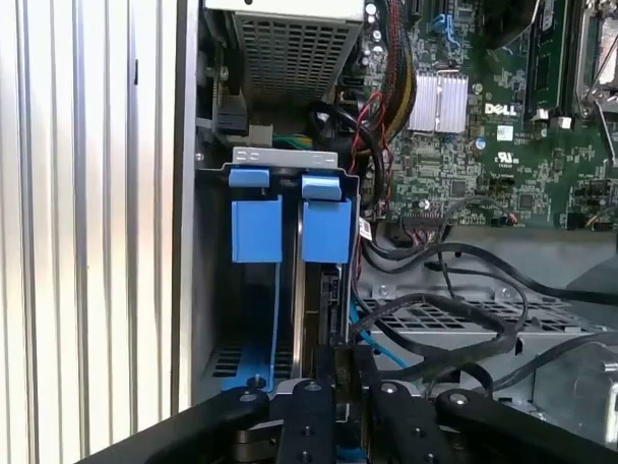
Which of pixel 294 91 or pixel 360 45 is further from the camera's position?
pixel 360 45

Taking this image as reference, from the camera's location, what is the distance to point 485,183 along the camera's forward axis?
32.0 centimetres

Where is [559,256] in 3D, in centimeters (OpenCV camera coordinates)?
(21.6, 2.1, 34.4)

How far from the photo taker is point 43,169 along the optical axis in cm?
30.5

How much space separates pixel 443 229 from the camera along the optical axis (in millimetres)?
309

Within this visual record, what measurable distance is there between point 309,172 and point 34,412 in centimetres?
30.9

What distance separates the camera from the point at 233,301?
0.985 feet

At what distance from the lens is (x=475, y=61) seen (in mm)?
312

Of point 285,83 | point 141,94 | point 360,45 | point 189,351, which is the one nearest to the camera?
point 189,351

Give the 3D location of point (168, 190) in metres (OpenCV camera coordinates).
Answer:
(-0.111, -0.033, 0.319)

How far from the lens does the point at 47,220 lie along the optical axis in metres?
0.31

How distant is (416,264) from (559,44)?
0.19m

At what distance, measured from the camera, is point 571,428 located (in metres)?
0.21

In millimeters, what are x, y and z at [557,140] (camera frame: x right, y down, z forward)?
(201, -74, 324)

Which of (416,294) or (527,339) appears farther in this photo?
(416,294)

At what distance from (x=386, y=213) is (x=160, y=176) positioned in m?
0.18

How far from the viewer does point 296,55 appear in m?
0.20

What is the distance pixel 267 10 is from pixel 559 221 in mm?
293

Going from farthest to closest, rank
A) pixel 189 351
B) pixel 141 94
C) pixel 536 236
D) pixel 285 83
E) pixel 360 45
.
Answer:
pixel 536 236
pixel 141 94
pixel 360 45
pixel 285 83
pixel 189 351

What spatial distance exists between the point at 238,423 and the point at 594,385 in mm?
191

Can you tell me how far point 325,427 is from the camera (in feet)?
0.29

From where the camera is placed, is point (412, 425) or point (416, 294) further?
point (416, 294)

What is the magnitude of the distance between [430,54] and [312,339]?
242 mm
